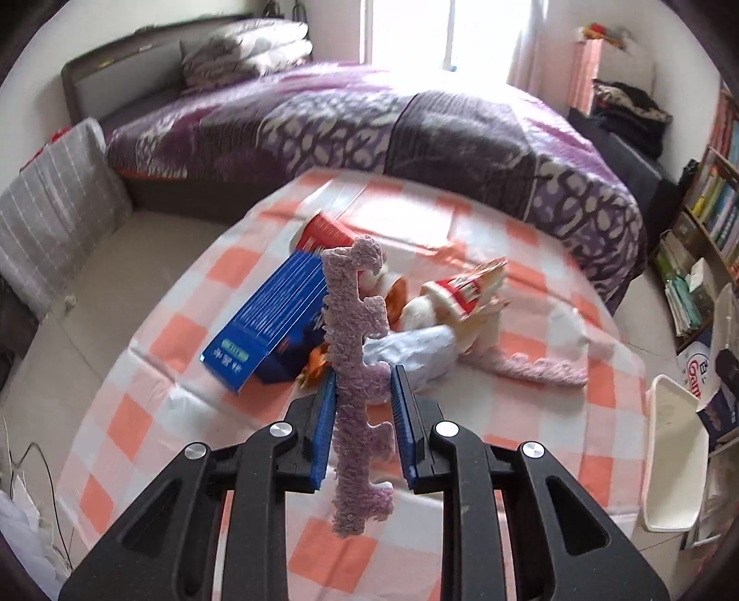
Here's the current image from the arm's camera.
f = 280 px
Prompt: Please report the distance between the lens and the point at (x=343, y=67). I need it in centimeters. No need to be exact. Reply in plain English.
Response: As far as I can tell, the point at (x=343, y=67) is 113 centimeters from the camera.

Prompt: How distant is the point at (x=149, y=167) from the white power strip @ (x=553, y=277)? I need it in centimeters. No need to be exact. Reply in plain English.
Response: I can't find the white power strip in this picture.

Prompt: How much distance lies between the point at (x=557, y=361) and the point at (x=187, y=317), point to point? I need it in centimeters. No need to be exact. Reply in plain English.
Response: The point at (x=557, y=361) and the point at (x=187, y=317) are 40 centimeters apart.

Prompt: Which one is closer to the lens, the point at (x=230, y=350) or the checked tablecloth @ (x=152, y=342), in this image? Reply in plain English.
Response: When the point at (x=230, y=350) and the checked tablecloth @ (x=152, y=342) are compared by distance to the camera, the closer is the point at (x=230, y=350).

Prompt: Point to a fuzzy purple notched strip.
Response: (x=358, y=365)

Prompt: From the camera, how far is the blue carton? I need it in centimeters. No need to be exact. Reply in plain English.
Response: The depth of the blue carton is 23 centimeters.

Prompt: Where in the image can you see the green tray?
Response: I don't see any green tray in this image.

